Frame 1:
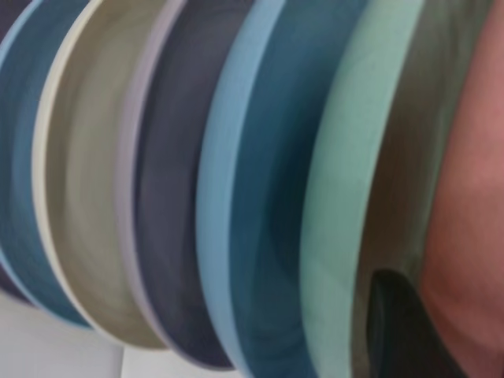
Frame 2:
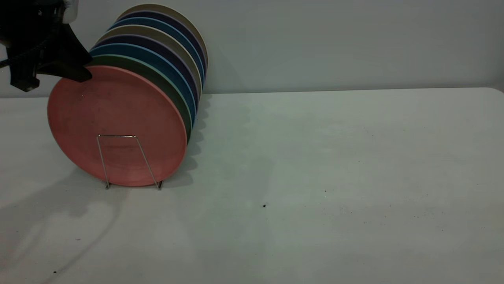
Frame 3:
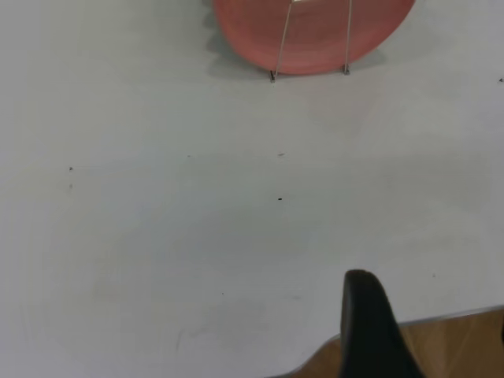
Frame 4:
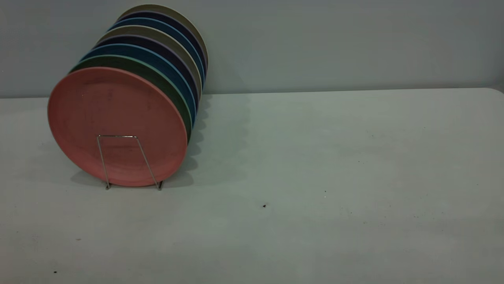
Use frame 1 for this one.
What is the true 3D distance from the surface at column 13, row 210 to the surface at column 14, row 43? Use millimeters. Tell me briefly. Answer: Just about 67 millimetres.
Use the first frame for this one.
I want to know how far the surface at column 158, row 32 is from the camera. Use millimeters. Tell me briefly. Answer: I'd estimate 159 millimetres.
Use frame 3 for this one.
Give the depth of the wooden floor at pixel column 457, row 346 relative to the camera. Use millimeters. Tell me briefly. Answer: Depth: 411 millimetres.
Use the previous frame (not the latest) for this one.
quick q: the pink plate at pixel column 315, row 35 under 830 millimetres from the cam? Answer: Yes.
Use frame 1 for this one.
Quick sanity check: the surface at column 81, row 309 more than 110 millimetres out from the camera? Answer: Yes.
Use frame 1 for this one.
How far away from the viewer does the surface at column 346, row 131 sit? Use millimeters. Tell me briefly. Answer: 119 millimetres.
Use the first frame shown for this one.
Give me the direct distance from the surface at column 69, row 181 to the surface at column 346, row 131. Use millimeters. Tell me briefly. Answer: 114 millimetres
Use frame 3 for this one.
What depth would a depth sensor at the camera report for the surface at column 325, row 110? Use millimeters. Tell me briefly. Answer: It's 525 millimetres away.
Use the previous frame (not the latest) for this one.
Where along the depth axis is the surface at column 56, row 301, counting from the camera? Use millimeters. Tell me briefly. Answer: Depth: 429 millimetres.
